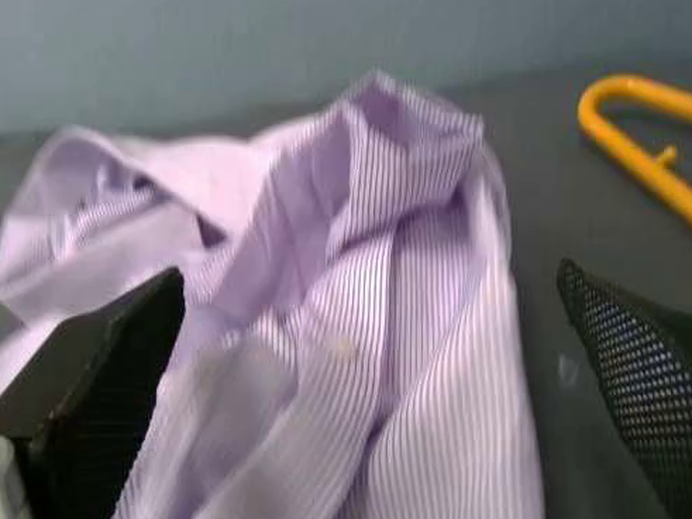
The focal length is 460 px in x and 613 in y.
Query: Checking: how far is the point at (189, 9) from my camera right now (meters)? Number only.
Result: 0.508
Query: Checking: how far is the point at (42, 117) from my camera right now (meters)? Number only.
Result: 0.677
Query: Checking: how far is the point at (117, 38) from my camera right now (meters)? Number only.
Result: 0.563
Query: Checking: how far is the point at (553, 188) from my camera right now (meters)? Number only.
Result: 0.305
Query: Checking: how far is the point at (530, 88) from my camera right now (meters)? Number only.
Result: 0.397
Query: Checking: how far is the point at (377, 64) from my camera right now (meters)? Number only.
Result: 0.472
Query: Along the viewing direction, how far away is the point at (585, 216) (meters)? Number only.
Result: 0.282
Query: Now find how far the point at (377, 64) is from the point at (585, 216). Give it in meters. Number only.
Result: 0.256
